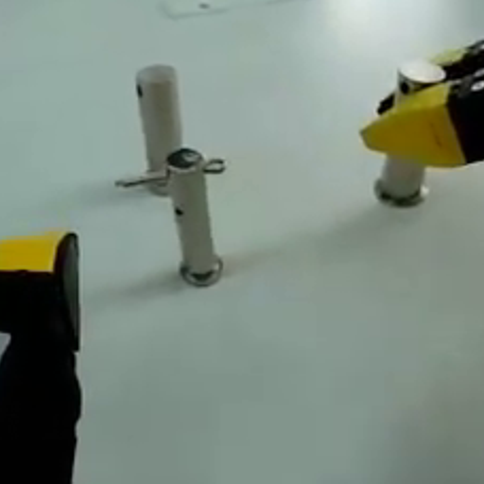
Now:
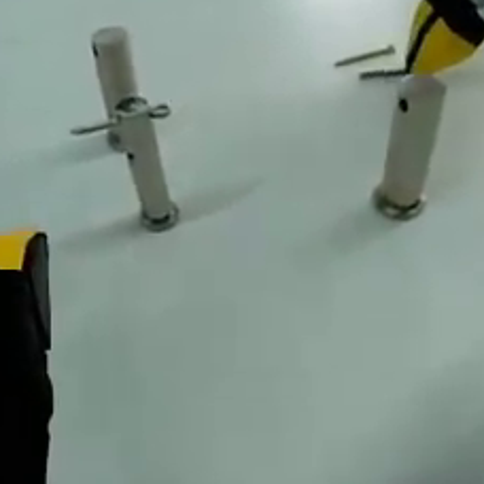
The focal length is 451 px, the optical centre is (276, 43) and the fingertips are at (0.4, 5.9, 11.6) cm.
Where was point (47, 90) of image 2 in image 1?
[82, 116]
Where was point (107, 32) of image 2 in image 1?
[152, 71]
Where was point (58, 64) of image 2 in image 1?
[95, 91]
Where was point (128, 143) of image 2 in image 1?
[176, 198]
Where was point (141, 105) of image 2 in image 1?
[194, 158]
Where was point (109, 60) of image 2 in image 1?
[153, 100]
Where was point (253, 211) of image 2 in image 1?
[301, 268]
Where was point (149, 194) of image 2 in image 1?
[194, 250]
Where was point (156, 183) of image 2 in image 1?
[202, 240]
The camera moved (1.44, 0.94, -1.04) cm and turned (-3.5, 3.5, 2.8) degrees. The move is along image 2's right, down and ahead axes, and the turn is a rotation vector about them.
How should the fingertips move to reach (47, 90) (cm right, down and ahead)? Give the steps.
Same point in image 1: (82, 116)
Lens distortion: too large to triangulate
Depth ≈ 28.5 cm
Right of the camera ≈ -16.0 cm
Down from the camera ≈ 3.3 cm
From the fingertips = (right, down, depth) - fingertips = (-16.0, 3.3, 28.5) - (0.4, 5.9, 11.6) = (-16.4, -2.6, 16.9) cm
Between the fingers? no
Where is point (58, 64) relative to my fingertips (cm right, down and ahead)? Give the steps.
Same point in image 1: (95, 91)
Lens distortion: too large to triangulate
Depth ≈ 31.7 cm
Right of the camera ≈ -16.7 cm
Down from the camera ≈ 1.6 cm
From the fingertips = (right, down, depth) - fingertips = (-16.7, 1.6, 31.7) - (0.4, 5.9, 11.6) = (-17.1, -4.3, 20.1) cm
Between the fingers? no
